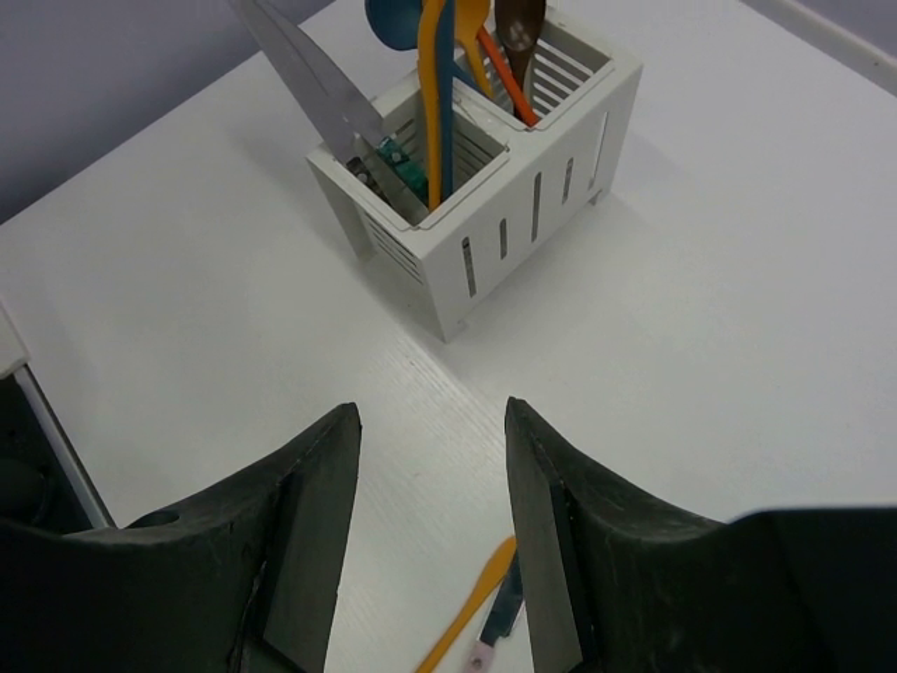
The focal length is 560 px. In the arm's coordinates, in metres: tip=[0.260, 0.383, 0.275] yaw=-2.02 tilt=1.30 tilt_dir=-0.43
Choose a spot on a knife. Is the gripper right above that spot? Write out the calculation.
Knife: at (509, 599)
Where the gripper would land: (478, 521)
Gap right in the picture ~ 0.018 m
Gap up in the picture ~ -0.049 m
Picture right, in the arm's axes = (cos(yaw), sin(yaw)) = (cos(-2.02), sin(-2.02)) = (-0.434, -0.901)
Picture up, in the arm's axes = (-sin(yaw), cos(yaw)) = (0.901, -0.434)
Move = gap right * picture right + gap up * picture up = 0.018 * (-0.434, -0.901) + (-0.049) * (0.901, -0.434) = (-0.052, 0.005) m
Target = tip + move = (0.260, 0.383) + (-0.052, 0.005) = (0.208, 0.388) m
Distance to move = sqrt((-0.052)**2 + 0.005**2) = 0.052 m
Lined up (within 0.02 m)? 0.052 >= 0.02, so no
